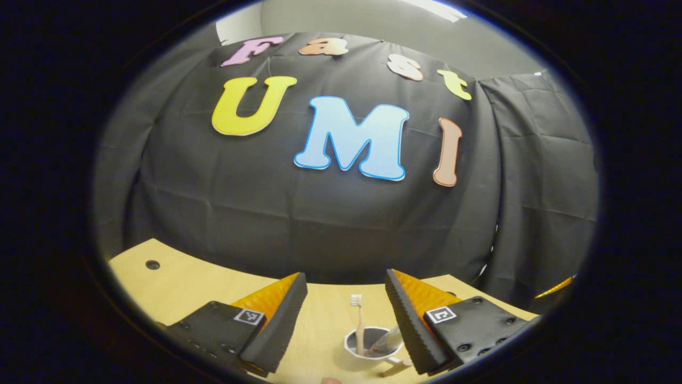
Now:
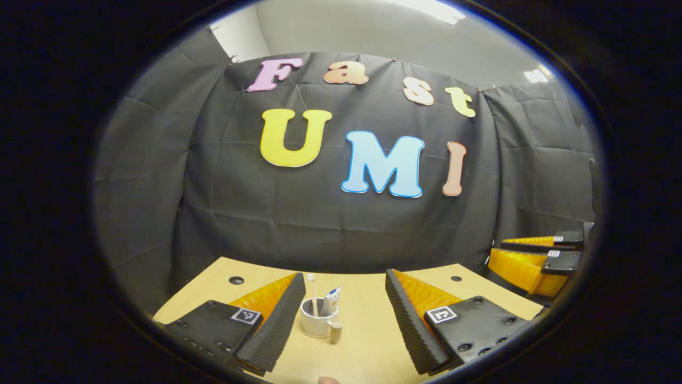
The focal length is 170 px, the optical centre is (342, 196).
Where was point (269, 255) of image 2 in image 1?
[204, 245]
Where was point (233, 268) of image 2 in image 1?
[156, 251]
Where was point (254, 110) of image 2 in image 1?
[220, 82]
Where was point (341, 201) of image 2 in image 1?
[292, 180]
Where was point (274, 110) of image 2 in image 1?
[238, 79]
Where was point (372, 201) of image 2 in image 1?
[335, 182]
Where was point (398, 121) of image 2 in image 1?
[378, 90]
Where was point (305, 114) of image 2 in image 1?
[267, 80]
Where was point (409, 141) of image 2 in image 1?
[390, 110]
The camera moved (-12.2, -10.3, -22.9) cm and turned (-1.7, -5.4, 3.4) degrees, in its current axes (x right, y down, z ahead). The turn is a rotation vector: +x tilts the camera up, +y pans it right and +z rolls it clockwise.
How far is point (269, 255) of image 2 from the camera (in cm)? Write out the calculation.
Same point in image 1: (204, 245)
Lens distortion: too large to triangulate
Depth by eye ≈ 80.0 cm
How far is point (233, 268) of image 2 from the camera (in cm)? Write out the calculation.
Same point in image 1: (156, 251)
Lens distortion: too large to triangulate
Depth by eye ≈ 57.3 cm
